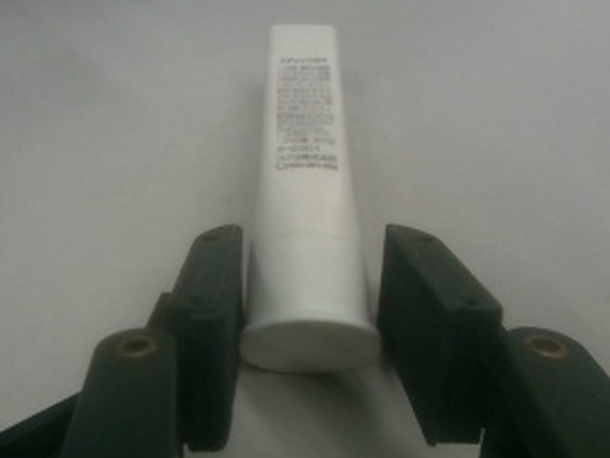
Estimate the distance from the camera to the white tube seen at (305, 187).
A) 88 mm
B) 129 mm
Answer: A
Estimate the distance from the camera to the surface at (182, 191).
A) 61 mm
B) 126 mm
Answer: B
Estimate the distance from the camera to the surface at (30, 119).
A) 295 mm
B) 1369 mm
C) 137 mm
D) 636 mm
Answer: C
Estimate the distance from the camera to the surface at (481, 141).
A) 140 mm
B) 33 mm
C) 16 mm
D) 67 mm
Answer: A
